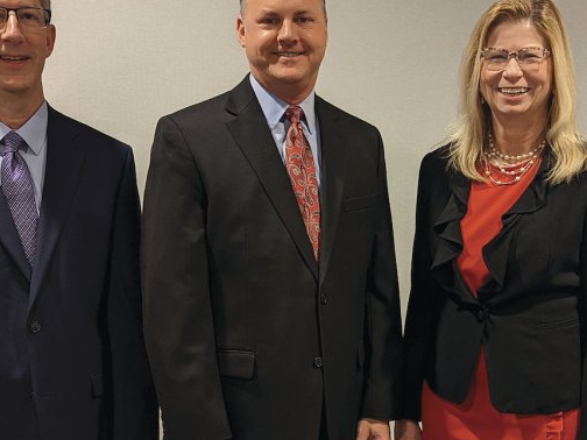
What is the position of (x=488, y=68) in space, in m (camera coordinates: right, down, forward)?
(0.49, -0.38, 1.99)

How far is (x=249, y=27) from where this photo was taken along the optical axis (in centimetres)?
191

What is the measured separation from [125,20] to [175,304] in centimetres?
109

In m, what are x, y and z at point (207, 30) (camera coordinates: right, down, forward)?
(-0.27, -0.59, 2.53)

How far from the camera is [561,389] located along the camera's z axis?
6.22ft

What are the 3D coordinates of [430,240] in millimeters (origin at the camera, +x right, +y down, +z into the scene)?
(356, 53, 2077)

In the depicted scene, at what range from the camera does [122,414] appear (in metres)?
1.94

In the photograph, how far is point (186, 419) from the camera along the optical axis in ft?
5.89

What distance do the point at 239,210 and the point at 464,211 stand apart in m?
0.58

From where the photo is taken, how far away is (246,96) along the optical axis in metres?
1.92

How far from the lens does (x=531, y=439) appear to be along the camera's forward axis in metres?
1.92

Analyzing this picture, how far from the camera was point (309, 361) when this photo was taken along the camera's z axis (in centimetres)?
188

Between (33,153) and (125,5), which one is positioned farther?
(125,5)

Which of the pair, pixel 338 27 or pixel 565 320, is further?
pixel 338 27

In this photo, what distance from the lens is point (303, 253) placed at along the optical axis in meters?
1.85

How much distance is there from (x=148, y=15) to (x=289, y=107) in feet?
2.65

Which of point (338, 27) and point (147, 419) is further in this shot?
point (338, 27)

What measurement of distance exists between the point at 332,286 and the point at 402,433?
0.54m

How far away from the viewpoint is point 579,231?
1.89 metres

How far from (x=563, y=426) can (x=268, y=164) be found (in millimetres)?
945

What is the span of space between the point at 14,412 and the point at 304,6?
3.70ft
